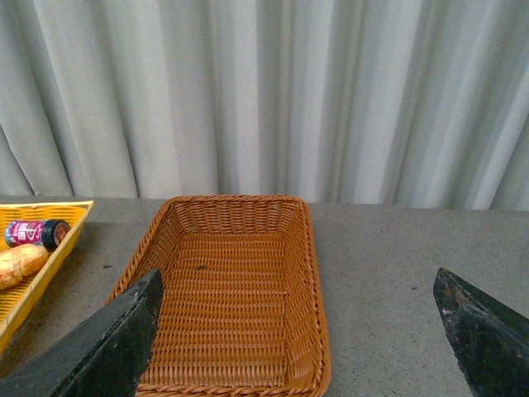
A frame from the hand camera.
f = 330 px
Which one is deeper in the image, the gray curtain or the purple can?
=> the gray curtain
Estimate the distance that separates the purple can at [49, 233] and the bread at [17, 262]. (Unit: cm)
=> about 7 centimeters
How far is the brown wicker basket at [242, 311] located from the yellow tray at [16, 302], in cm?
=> about 28 centimeters
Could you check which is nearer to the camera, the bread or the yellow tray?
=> the yellow tray
